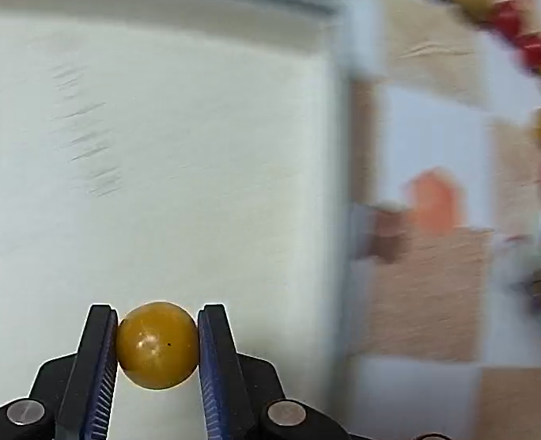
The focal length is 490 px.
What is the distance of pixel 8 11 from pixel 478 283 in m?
0.258

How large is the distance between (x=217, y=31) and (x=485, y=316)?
7.20 inches

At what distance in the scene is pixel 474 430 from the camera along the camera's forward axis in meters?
0.205

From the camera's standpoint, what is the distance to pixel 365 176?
217mm

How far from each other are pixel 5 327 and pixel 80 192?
0.060 meters

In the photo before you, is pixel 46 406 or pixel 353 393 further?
pixel 353 393

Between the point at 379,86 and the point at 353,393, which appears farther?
the point at 379,86

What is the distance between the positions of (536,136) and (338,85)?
0.473 feet

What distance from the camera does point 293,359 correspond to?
0.613 ft

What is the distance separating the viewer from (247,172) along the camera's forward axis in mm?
199

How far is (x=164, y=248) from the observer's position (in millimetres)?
183

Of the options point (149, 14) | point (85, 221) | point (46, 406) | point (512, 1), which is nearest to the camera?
point (46, 406)

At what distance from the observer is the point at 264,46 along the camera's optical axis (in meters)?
0.217

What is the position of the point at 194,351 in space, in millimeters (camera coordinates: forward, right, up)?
(114, -17, -32)

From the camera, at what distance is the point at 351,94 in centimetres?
22.6

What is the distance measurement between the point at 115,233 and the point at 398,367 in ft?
0.434

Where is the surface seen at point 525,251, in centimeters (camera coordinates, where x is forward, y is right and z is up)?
(23.2, 13.6, -1.7)

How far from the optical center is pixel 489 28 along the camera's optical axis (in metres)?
0.262

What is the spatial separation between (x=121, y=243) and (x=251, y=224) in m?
0.052

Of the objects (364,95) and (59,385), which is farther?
(364,95)

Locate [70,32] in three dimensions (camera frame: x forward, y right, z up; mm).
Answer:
(195, -87, 85)

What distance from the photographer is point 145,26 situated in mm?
204

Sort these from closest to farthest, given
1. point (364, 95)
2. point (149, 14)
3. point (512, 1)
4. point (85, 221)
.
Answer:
point (85, 221) → point (149, 14) → point (364, 95) → point (512, 1)
